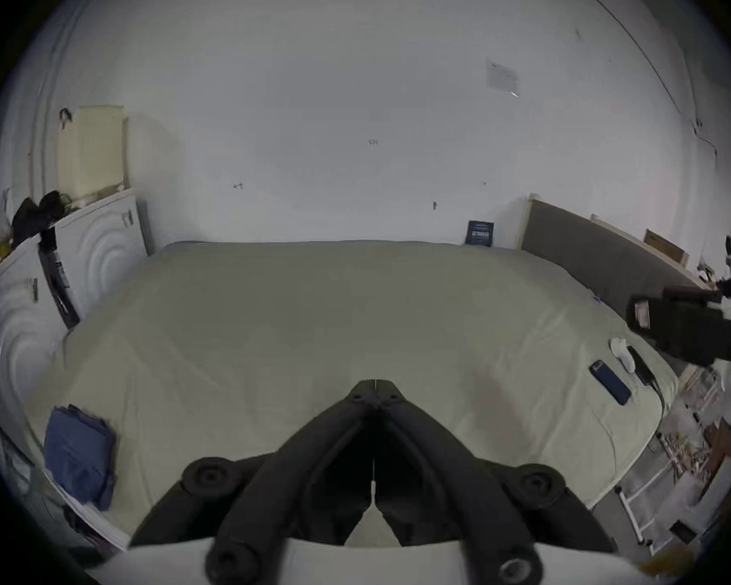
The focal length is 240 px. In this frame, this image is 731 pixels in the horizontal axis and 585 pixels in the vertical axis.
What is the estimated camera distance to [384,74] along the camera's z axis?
2.501 ft

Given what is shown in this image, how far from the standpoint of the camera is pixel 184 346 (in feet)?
1.41

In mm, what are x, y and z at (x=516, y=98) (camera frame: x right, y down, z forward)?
(819, -1066, 822)

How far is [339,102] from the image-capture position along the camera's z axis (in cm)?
82.2

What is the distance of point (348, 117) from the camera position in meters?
0.87

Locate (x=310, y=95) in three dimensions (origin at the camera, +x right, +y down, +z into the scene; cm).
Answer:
(-25.5, -86.1, 78.9)

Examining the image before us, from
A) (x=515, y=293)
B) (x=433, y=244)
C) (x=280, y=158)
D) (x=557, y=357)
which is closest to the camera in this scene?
(x=557, y=357)

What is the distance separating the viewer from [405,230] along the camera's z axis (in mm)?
1176

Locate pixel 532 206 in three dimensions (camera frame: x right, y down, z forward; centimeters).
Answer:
(95.6, -48.9, 107.3)

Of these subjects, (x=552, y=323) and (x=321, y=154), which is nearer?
(x=552, y=323)

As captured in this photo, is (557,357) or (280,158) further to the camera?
(280,158)

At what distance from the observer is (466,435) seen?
1.057 ft

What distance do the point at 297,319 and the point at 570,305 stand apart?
0.89 m

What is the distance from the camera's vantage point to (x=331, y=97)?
80.4 centimetres

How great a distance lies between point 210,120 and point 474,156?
133.1 centimetres

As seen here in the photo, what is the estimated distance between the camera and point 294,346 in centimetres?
47.9

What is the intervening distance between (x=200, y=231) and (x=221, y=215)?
164mm

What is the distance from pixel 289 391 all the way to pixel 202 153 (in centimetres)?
116.2

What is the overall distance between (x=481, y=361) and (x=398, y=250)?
2.133 ft

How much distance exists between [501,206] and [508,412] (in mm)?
1199

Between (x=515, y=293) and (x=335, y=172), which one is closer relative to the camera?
(x=515, y=293)

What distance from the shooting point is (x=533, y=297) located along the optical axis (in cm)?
69.6

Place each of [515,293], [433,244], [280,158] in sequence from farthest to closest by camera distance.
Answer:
[433,244] > [280,158] > [515,293]
